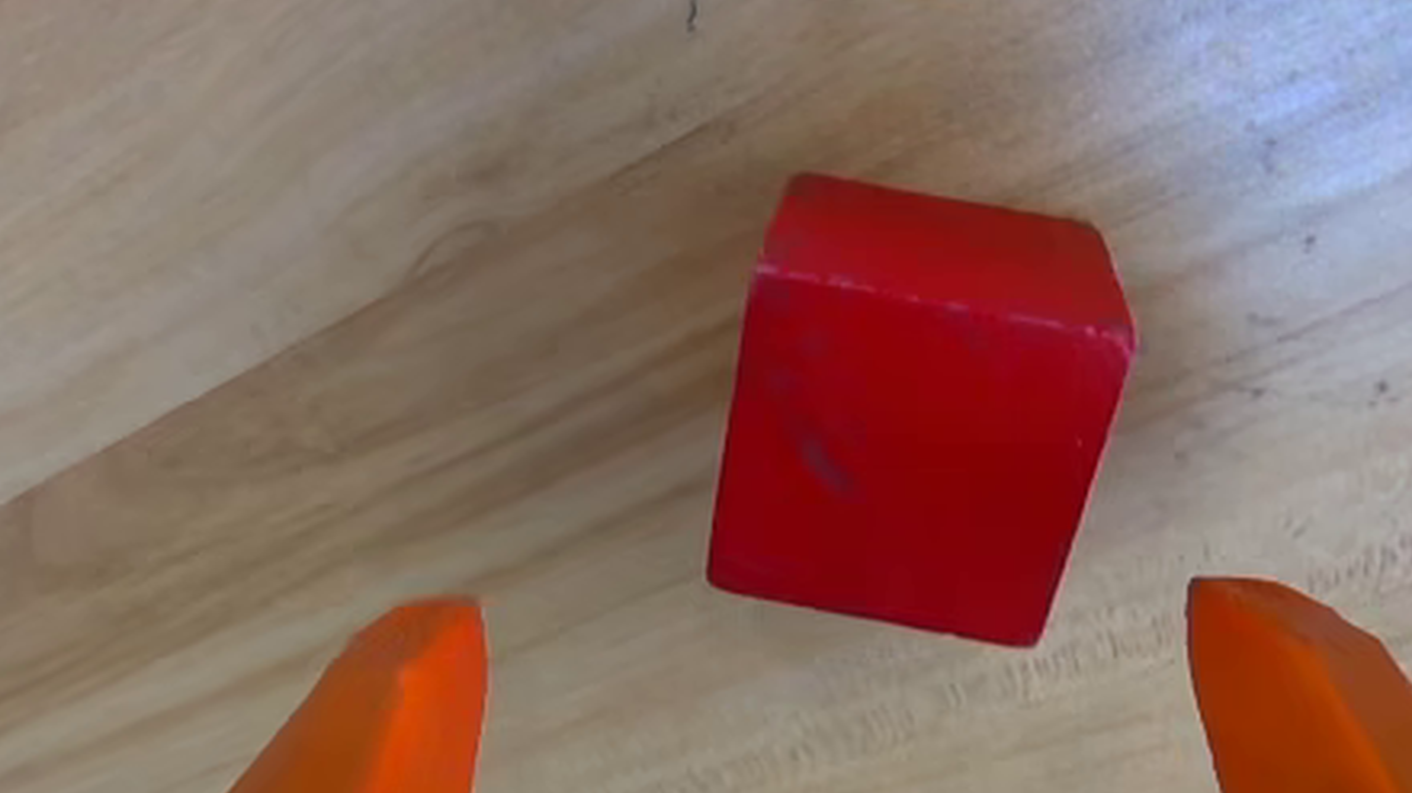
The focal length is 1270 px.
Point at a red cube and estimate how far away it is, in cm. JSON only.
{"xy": [922, 412], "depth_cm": 13.3}
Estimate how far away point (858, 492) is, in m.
0.139
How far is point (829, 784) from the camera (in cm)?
21.4
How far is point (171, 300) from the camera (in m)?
0.184
